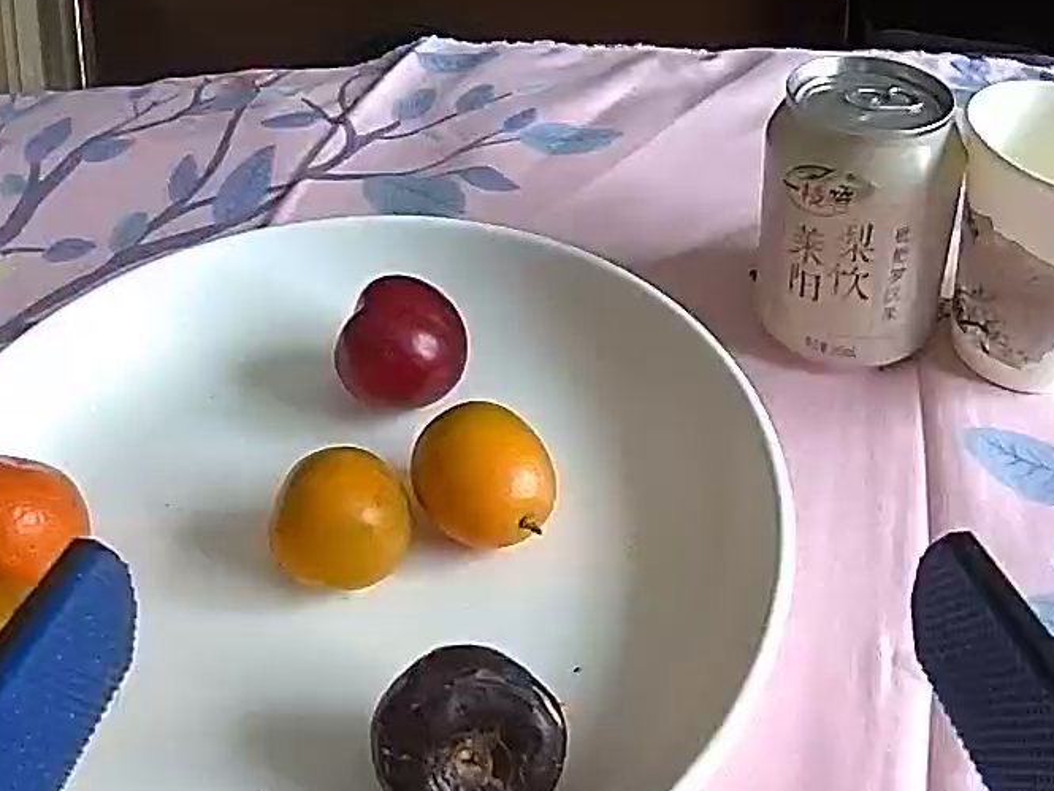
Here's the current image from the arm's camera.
1. Sweeping the gripper from the image's right edge toward its left edge, which object does it meet first, the paper cup or the dark brown round fruit near <462, 726>?
the paper cup
2. If the paper cup and the dark brown round fruit near <462, 726> swapped places, which way would the paper cup have to move across the image, left or right?
left
3. Turn the image upside down: which of the dark brown round fruit near <462, 726> or the paper cup would now appear lower?
the paper cup
